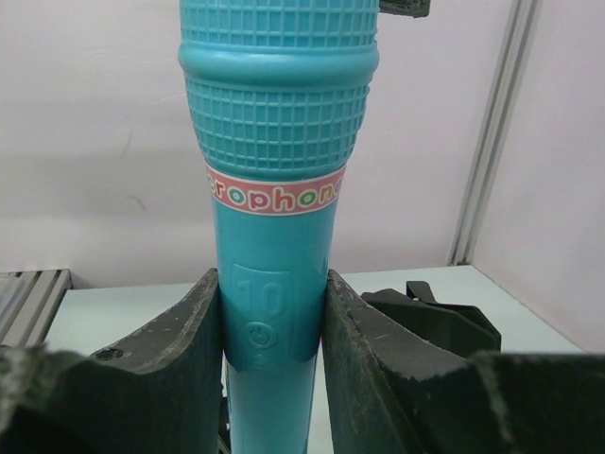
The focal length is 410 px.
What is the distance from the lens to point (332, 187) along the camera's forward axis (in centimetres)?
9.9

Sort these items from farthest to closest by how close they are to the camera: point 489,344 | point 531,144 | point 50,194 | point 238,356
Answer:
1. point 531,144
2. point 50,194
3. point 489,344
4. point 238,356

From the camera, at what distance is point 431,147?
733mm

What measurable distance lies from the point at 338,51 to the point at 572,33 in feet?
2.273

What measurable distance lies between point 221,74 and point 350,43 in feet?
0.083

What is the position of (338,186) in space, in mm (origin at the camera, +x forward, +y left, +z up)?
(103, -9, 10)

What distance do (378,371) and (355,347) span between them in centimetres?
1.7

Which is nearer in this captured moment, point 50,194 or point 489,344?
point 489,344

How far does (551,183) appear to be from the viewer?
2.126 ft

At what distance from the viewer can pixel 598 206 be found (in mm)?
577

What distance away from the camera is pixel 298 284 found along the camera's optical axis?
10.9 cm

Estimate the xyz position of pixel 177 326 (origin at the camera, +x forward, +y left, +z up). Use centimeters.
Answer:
(8.7, 2.8, -2.2)

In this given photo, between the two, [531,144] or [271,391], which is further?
[531,144]

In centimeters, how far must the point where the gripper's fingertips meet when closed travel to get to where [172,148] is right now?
51.7

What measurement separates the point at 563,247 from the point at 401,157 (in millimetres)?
282

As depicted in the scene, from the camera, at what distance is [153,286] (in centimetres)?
62.6

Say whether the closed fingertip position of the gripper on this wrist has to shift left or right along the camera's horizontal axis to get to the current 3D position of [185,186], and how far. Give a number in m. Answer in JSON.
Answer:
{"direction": "left", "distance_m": 0.177}

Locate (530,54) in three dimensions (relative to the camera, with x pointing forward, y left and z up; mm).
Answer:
(674, -364, 277)

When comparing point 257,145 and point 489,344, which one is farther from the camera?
point 489,344

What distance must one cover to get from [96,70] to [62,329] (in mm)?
354

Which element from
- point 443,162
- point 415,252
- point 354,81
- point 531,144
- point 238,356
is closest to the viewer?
point 354,81

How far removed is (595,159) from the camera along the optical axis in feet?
1.905

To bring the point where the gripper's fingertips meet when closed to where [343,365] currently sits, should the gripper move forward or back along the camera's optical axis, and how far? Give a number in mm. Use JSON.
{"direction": "back", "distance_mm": 58}

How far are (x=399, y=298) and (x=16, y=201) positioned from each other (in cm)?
59.6

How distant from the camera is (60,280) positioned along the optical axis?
24.18 inches

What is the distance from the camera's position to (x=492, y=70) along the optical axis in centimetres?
70.4

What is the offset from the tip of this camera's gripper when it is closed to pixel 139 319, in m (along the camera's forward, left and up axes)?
(0.399, 0.216, -0.110)
